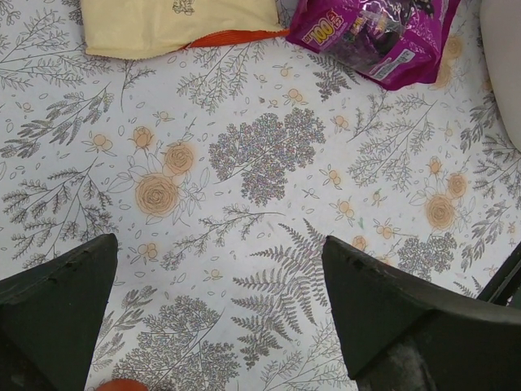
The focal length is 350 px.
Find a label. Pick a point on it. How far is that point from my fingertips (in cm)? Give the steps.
Where the fingertips would meet: pixel (217, 243), depth ≈ 14.9 cm
Label: pixel (387, 67), depth ≈ 36.0 cm
Forward = object depth - fingertip depth = 36.0 - 14.9 = 21.1 cm
Right of the fingertips ≈ 17.3 cm
Down from the fingertips ≈ -15.5 cm
Distance = √(forward² + right² + down²) = √(21.1² + 17.3² + (-15.5)²) = 31.4 cm
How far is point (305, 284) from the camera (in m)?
0.359
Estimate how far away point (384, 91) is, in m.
0.399
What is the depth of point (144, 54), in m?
0.325
